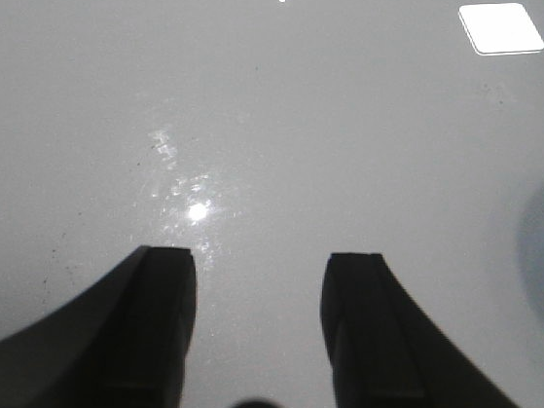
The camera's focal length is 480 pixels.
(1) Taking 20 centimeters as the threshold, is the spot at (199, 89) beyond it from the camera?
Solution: yep
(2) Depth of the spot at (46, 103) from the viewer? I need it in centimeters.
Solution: 37.6 centimeters
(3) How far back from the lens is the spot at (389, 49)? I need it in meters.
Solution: 0.417 meters
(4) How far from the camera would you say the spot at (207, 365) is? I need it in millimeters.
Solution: 277 millimeters
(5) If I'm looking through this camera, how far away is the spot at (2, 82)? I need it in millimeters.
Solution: 386 millimeters
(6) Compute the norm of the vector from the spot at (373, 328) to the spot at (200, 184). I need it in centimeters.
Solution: 26.2 centimeters
